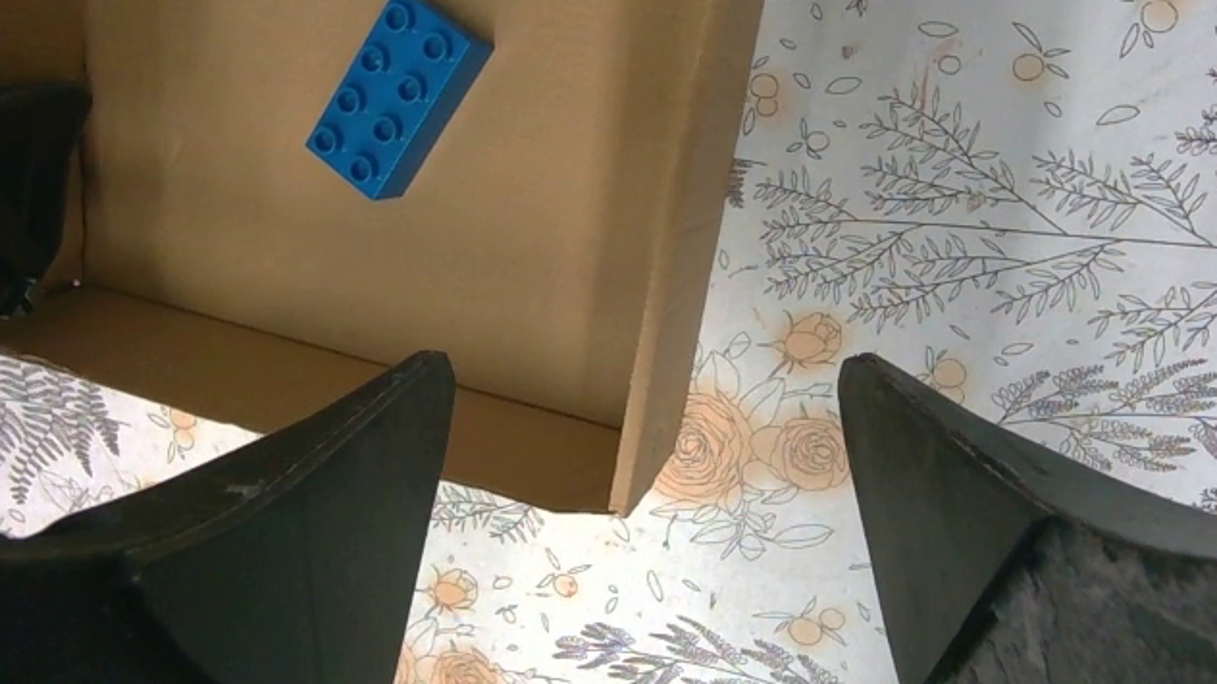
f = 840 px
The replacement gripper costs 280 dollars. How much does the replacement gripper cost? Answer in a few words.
280 dollars
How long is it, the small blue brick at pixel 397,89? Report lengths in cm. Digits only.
6.4
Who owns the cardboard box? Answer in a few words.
The photo can't tell me that.
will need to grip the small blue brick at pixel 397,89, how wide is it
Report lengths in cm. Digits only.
3.6
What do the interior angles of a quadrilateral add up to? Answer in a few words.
360 degrees
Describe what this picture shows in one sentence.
A toy building brick lies in an open cardboard box on a surface with a floral print, with dark gripper fingers in the foreground.
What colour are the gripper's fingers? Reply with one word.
Black
